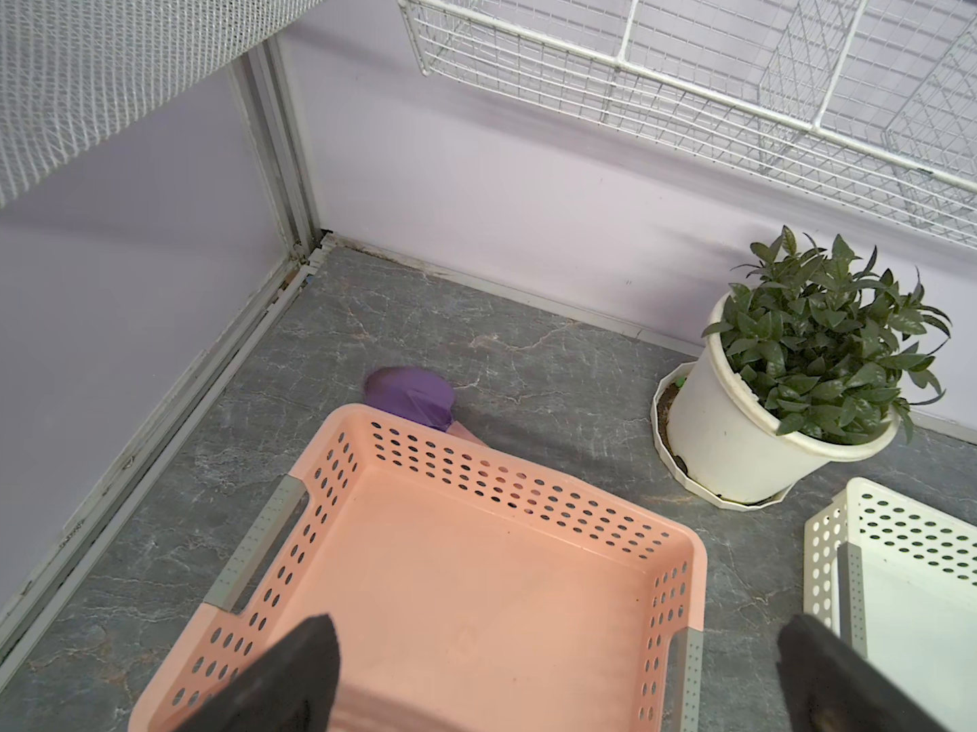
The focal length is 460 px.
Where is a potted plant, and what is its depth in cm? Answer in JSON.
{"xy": [789, 400], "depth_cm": 34.7}
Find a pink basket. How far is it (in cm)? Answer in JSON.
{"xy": [509, 595], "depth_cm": 37.2}
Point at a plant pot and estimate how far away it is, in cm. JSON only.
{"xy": [744, 462], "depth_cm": 39.7}
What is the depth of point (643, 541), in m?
0.373
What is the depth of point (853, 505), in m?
0.392
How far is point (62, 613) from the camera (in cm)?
31.5
